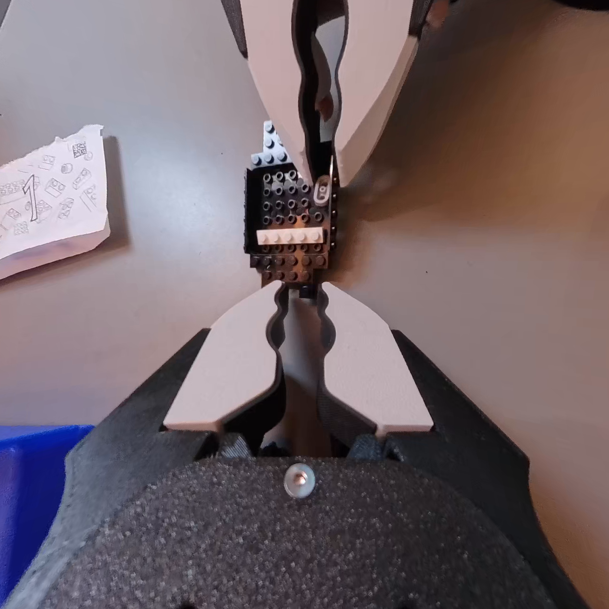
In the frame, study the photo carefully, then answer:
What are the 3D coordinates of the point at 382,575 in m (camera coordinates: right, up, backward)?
(0.012, -0.041, -0.039)

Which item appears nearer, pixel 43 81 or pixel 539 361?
pixel 539 361

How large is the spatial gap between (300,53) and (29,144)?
0.254 meters

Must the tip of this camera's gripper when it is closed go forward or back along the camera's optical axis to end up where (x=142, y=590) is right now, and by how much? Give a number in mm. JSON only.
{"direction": "back", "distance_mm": 106}

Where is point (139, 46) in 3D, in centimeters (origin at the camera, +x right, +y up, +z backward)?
(-13.4, 21.0, -20.7)

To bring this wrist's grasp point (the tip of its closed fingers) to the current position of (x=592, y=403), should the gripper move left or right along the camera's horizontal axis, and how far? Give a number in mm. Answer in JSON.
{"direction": "right", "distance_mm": 132}

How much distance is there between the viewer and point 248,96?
0.180m

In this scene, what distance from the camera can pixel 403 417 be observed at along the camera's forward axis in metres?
0.065

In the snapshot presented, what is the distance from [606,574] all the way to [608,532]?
0.63 inches

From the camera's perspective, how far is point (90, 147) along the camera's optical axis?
186mm

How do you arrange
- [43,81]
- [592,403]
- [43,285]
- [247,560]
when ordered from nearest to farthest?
[247,560] < [592,403] < [43,285] < [43,81]

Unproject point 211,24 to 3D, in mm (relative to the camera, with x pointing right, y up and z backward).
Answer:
(-72, 216, -197)

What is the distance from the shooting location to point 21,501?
0.107 m

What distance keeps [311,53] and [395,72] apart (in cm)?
4.1

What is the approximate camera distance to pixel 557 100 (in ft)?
0.462

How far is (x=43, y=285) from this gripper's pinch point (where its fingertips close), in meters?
0.191

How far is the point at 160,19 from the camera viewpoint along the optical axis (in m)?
0.208

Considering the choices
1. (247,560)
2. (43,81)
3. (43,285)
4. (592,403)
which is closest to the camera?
(247,560)

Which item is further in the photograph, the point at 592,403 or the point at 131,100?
the point at 131,100

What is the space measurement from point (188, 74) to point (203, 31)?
0.038 metres

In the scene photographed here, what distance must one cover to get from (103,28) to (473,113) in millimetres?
306

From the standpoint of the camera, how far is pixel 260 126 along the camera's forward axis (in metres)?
0.174

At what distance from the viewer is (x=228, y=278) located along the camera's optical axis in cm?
16.0

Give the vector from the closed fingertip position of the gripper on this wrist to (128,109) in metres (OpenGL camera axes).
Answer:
(-0.136, 0.142, -0.055)

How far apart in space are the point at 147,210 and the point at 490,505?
0.222 metres

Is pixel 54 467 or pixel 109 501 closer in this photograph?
pixel 109 501

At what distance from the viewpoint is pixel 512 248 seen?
0.437ft
